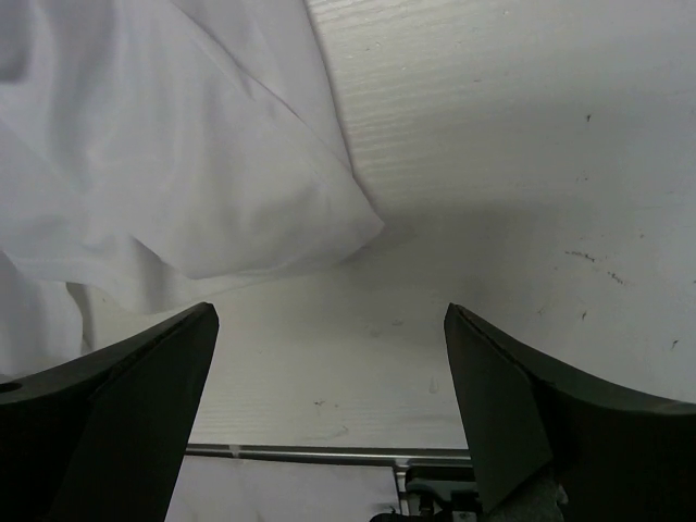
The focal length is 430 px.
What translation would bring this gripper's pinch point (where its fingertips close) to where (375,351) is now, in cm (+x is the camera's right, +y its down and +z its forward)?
(2.3, 3.5, 11.1)

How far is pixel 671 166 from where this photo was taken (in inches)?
7.32

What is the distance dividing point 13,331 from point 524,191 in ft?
1.144

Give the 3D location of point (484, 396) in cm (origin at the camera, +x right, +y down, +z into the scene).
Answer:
(3.5, 3.3, 10.9)

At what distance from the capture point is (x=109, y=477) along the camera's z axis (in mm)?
84

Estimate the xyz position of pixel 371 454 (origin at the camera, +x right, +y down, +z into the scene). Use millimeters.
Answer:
(16, 134, 304)

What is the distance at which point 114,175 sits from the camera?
0.756ft

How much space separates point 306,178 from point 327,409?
16.0 cm

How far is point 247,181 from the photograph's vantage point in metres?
0.221

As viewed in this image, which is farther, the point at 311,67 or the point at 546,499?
the point at 311,67

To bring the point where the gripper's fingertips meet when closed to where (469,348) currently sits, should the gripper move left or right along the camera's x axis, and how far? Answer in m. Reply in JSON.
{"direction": "right", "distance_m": 0.041}

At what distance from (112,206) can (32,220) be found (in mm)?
58

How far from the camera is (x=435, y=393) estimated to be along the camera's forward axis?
0.881 feet

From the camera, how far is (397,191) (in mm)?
211

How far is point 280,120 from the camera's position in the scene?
203 mm

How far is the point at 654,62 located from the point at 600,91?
0.020m

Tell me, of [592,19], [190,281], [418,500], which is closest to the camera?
[592,19]

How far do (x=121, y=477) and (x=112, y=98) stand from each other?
0.191 metres

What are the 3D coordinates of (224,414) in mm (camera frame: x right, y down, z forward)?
(-90, 107, 309)

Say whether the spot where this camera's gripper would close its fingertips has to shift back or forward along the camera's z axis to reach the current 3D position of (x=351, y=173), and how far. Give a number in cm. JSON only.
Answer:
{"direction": "forward", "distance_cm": 6.1}

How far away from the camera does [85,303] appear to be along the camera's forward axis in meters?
0.279

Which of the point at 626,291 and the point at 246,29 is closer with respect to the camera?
the point at 246,29

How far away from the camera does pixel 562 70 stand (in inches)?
6.91

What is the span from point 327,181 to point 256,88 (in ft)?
0.178

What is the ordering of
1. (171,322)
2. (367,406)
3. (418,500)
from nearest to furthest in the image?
(171,322), (367,406), (418,500)

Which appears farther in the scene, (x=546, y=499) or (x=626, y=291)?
(x=626, y=291)

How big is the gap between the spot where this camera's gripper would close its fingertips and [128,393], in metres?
0.072
